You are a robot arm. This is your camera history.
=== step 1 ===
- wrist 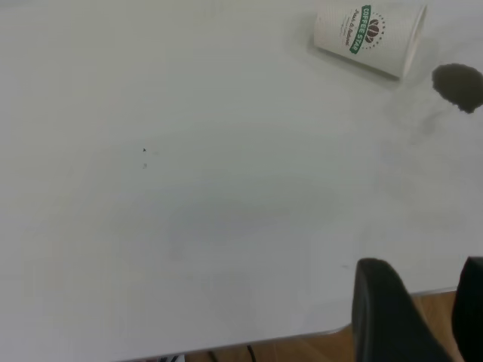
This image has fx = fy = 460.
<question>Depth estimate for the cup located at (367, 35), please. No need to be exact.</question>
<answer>55 centimeters.</answer>
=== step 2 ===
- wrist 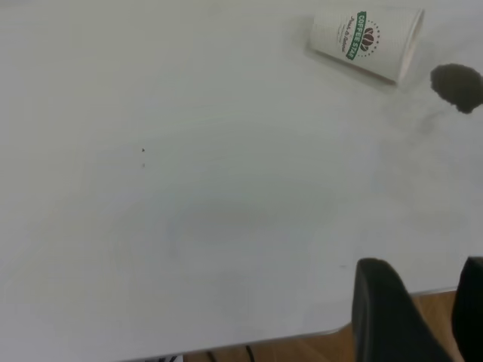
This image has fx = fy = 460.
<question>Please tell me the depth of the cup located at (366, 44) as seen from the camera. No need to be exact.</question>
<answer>55 centimeters.</answer>
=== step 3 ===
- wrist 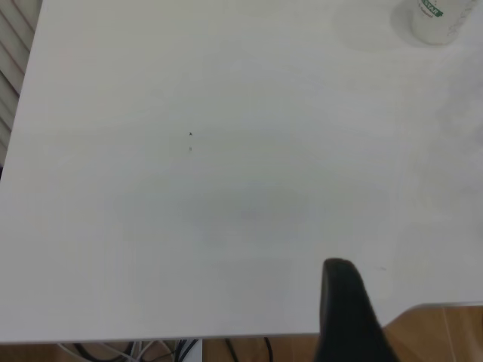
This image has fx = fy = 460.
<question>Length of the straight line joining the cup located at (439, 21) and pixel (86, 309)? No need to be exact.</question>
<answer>52 centimeters.</answer>
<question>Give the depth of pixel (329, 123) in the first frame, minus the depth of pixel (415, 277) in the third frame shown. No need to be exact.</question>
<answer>9 centimeters.</answer>
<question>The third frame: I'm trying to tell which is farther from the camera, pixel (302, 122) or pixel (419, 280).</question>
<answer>Pixel (302, 122).</answer>
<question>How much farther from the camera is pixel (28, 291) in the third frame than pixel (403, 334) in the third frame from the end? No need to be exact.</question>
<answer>40 centimeters.</answer>
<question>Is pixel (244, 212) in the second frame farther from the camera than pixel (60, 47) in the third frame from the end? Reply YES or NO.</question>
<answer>NO.</answer>
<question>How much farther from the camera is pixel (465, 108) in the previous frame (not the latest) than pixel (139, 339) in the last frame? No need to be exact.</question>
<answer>10 centimeters.</answer>
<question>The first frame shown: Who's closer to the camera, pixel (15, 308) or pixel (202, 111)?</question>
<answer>Pixel (15, 308).</answer>
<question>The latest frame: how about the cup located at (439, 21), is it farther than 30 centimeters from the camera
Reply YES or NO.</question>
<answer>YES.</answer>
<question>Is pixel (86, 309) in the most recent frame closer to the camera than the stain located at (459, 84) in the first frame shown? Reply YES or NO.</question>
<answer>YES.</answer>
